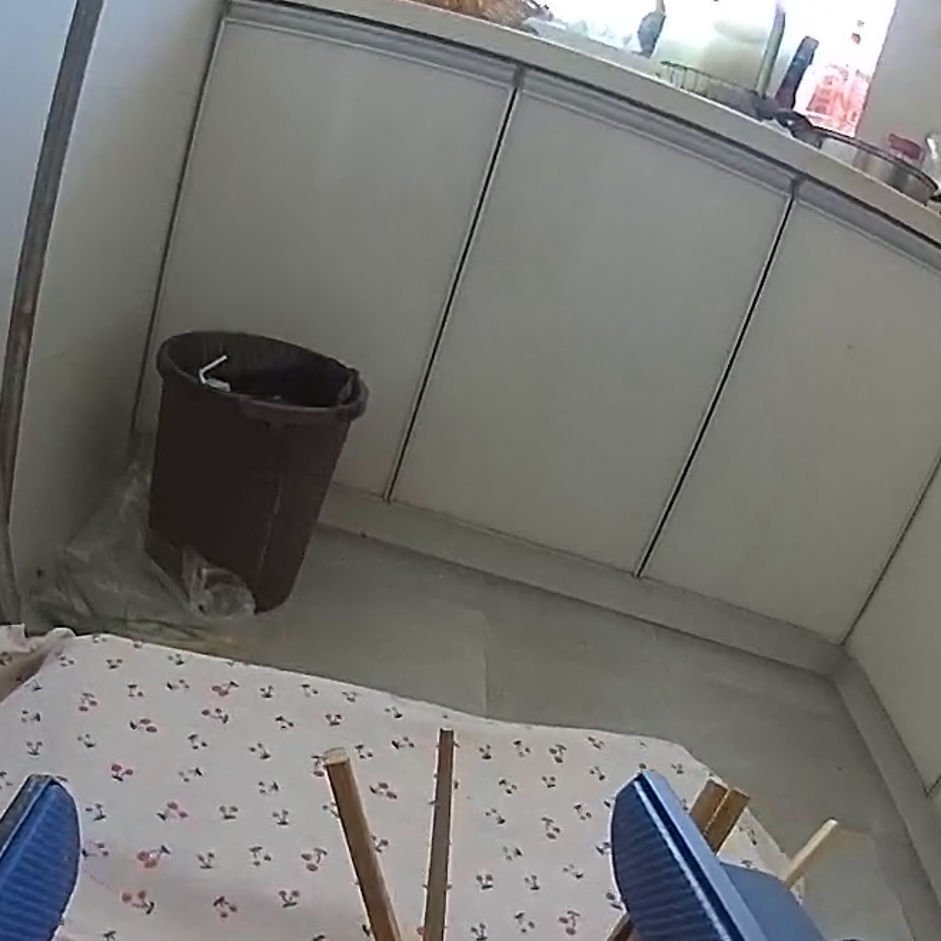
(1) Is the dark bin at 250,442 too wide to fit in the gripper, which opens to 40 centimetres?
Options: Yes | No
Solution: No
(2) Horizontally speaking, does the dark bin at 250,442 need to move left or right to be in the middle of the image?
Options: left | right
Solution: right
